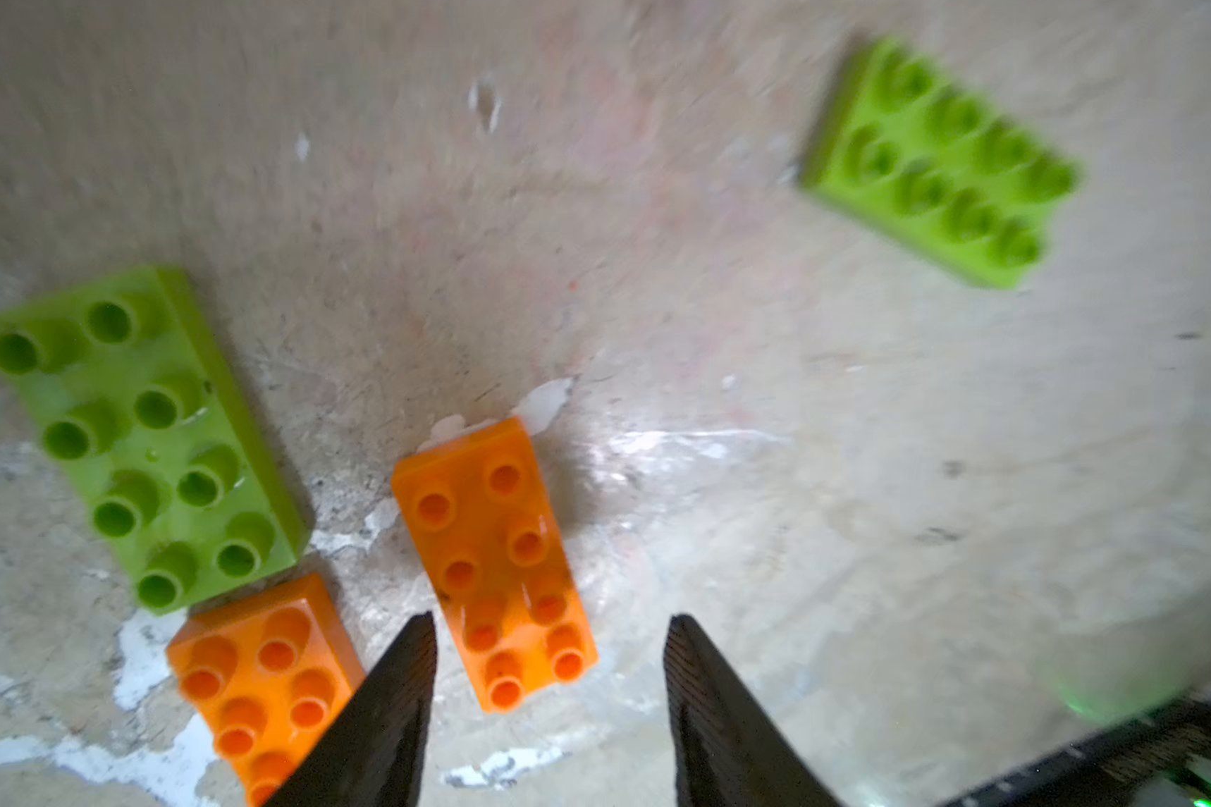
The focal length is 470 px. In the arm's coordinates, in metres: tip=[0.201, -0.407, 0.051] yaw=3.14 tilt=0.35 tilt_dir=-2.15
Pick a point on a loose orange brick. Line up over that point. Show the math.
Loose orange brick: pixel (496, 560)
Spot straight below the gripper: (543, 595)
Gap right in the picture ≈ -0.011 m
Gap up in the picture ≈ 0.010 m
Picture right, in the arm's axes = (cos(yaw), sin(yaw)) = (cos(3.14), sin(3.14)) = (-1.000, 0.002)
Picture up, in the arm's axes = (-sin(yaw), cos(yaw)) = (-0.002, -1.000)
Move = gap right × picture right + gap up × picture up = -0.011 × (-1.000, 0.002) + 0.010 × (-0.002, -1.000) = (0.011, -0.010) m
Goal = tip + move = (0.201, -0.407) + (0.011, -0.010) = (0.212, -0.417) m
Length of the move = √(0.011² + (-0.010)²) = 0.015 m
Lined up before moving (within 0.02 m)? 0.015 < 0.02, so yes
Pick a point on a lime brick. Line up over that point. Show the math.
Lime brick: pixel (140, 436)
Spot straight below the gripper: (543, 595)
Gap right in the picture ≈ -0.080 m
Gap up in the picture ≈ 0.040 m
Picture right, in the arm's axes = (cos(yaw), sin(yaw)) = (cos(3.14), sin(3.14)) = (-1.000, 0.002)
Picture up, in the arm's axes = (-sin(yaw), cos(yaw)) = (-0.002, -1.000)
Move = gap right × picture right + gap up × picture up = -0.080 × (-1.000, 0.002) + 0.040 × (-0.002, -1.000) = (0.080, -0.040) m
Goal = tip + move = (0.201, -0.407) + (0.080, -0.040) = (0.281, -0.447) m
Length of the move = √(0.080² + (-0.040)²) = 0.089 m
Lined up before moving (within 0.02 m)? 0.089 ≥ 0.02, so no
